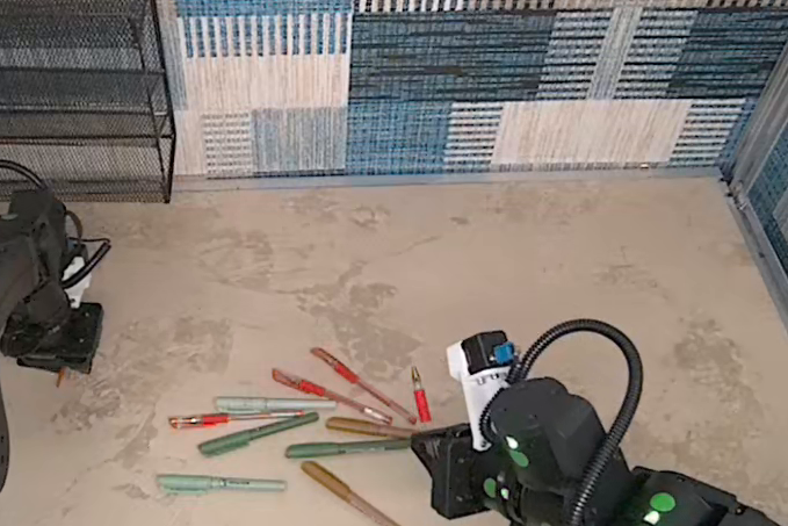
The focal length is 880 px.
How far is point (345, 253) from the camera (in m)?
1.159
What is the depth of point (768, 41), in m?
1.105
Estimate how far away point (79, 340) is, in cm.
93.8
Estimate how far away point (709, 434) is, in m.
0.975
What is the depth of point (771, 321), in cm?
108.4
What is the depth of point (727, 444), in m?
0.969
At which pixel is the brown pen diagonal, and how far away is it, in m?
(347, 494), 0.928 m
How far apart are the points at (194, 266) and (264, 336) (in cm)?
14.0
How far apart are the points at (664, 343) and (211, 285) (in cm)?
55.7
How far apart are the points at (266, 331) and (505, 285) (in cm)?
31.1
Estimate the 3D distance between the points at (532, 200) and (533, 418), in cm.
65.5
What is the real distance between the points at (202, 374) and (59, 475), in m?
0.194
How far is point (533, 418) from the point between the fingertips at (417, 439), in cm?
22.1
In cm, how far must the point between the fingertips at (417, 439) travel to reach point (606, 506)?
22.4
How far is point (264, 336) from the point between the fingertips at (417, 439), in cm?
31.1
